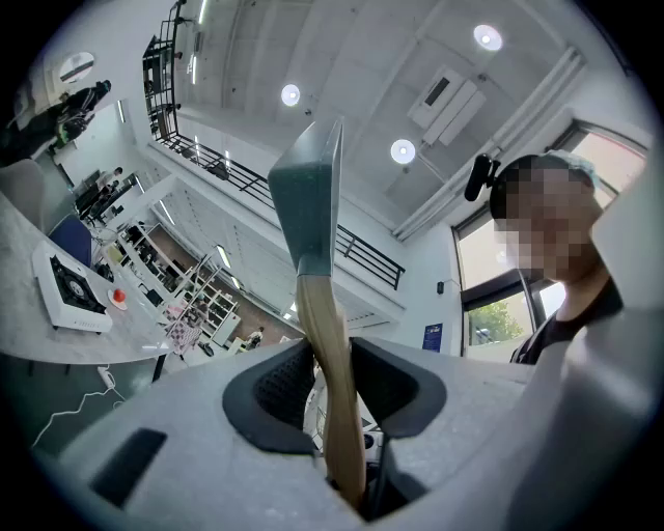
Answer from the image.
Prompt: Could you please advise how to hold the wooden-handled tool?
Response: Grip it firmly by the handle.

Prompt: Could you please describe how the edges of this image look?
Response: The corners are dark and the view is curved, as with a fisheye lens.

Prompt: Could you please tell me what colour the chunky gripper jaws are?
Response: Black or dark grey.

Prompt: Give an estimate of the distance between the point at <409, 213> and the blue wall sign at <433, 337>.
Response: Somewhere around 3.26 metres.

Prompt: Tell me the distance between the camera and the point at <466, 311>.
Response: It's 1.77 metres away.

Prompt: The point at <463, 277> from the point at <394, 203>, distance?
Response: That's roughly 2.57 metres.

Prompt: Say the depth of the point at <394, 203>.
Response: Roughly 3.90 metres.

